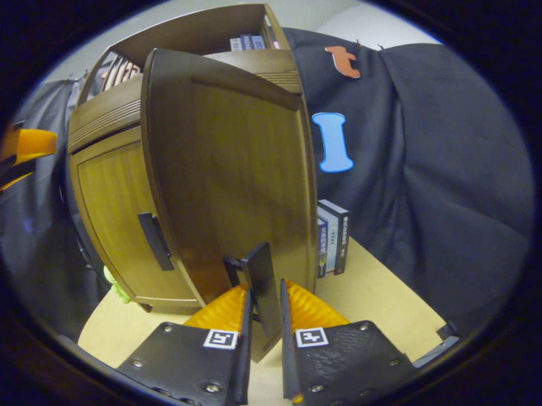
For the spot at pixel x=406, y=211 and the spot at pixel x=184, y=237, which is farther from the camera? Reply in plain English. Of the pair the spot at pixel x=406, y=211 and the spot at pixel x=184, y=237, the one farther out is the spot at pixel x=406, y=211.
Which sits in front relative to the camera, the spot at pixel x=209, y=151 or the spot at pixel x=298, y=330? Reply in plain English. Of the spot at pixel x=209, y=151 and the spot at pixel x=298, y=330, the camera is closer to the spot at pixel x=298, y=330.
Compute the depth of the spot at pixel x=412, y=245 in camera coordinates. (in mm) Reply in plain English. Along the camera's viewing axis, the spot at pixel x=412, y=245 is 726 millimetres out.
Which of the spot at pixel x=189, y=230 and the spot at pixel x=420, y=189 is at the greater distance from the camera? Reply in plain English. For the spot at pixel x=189, y=230 versus the spot at pixel x=420, y=189, the deeper object is the spot at pixel x=420, y=189.
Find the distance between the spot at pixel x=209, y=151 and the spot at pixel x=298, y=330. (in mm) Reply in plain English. The distance of the spot at pixel x=209, y=151 from the spot at pixel x=298, y=330 is about 137 millimetres.
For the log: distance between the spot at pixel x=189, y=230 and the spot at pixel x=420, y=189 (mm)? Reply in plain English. As the crow flies, the spot at pixel x=189, y=230 to the spot at pixel x=420, y=189 is 950 millimetres.
